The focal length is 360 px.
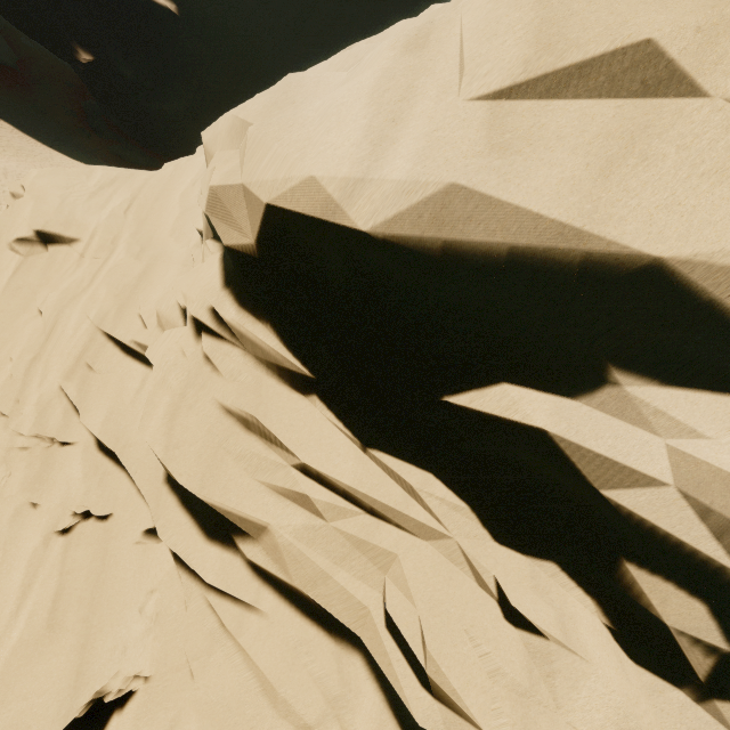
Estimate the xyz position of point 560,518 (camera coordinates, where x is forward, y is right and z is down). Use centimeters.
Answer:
(406, 218, 171)

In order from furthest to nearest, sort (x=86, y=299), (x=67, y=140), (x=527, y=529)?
(x=67, y=140) > (x=86, y=299) > (x=527, y=529)

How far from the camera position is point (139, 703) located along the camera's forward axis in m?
6.60

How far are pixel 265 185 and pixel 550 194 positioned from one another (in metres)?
2.90

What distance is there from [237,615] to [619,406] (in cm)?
666

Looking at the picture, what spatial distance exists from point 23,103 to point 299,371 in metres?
43.8

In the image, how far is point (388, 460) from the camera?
4801mm

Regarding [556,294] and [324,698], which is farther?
[324,698]

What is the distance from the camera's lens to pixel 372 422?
4.98 metres

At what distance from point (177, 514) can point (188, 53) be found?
42.4 metres

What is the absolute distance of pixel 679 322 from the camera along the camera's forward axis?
2812 mm

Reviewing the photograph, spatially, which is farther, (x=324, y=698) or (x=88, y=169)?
(x=88, y=169)

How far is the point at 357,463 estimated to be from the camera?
4883 millimetres

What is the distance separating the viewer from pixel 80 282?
11781 mm

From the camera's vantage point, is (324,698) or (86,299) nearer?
(324,698)

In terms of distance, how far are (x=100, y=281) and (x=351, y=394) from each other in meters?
10.8

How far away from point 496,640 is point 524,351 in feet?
11.1

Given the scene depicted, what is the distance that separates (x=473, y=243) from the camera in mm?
2977

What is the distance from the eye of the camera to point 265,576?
20.7 ft

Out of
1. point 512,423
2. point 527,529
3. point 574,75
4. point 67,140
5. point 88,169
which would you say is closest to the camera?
point 574,75

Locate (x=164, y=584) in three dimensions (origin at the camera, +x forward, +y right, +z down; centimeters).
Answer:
(755, -414, 454)

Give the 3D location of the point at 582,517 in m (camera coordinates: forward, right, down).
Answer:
(3.87, 2.30, 1.61)

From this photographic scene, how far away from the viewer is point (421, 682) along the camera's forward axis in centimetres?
468
